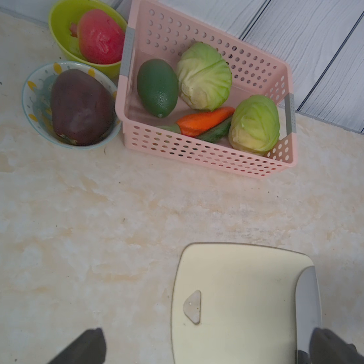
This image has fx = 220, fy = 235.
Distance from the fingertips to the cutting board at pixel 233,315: 29.7 centimeters.
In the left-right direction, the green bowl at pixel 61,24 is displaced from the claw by 20.4 centimeters left.
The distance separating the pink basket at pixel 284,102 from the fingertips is 43.9 centimeters.
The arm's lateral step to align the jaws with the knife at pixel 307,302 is 21.1 centimeters right.
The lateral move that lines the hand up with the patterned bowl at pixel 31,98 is 21.0 centimeters left.
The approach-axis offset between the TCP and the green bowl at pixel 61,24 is 34.8 centimeters.
